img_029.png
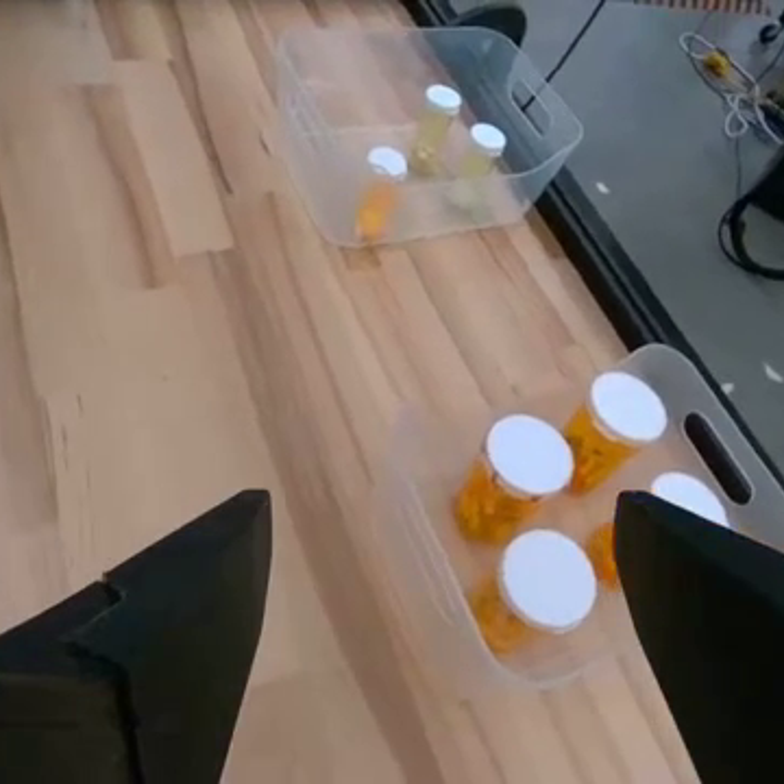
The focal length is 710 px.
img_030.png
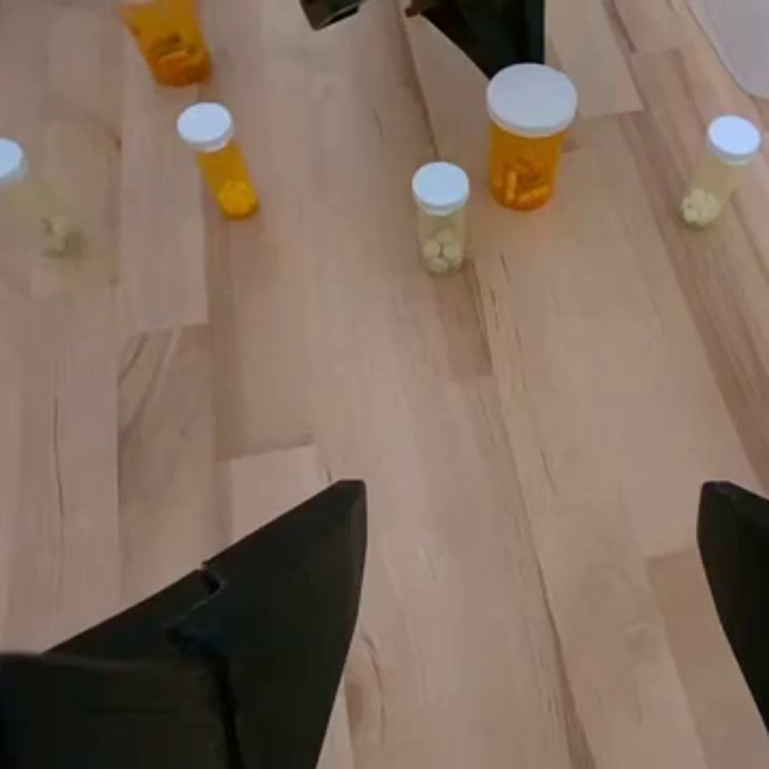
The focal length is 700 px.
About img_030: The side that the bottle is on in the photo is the left.
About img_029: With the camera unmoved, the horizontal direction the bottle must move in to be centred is left.
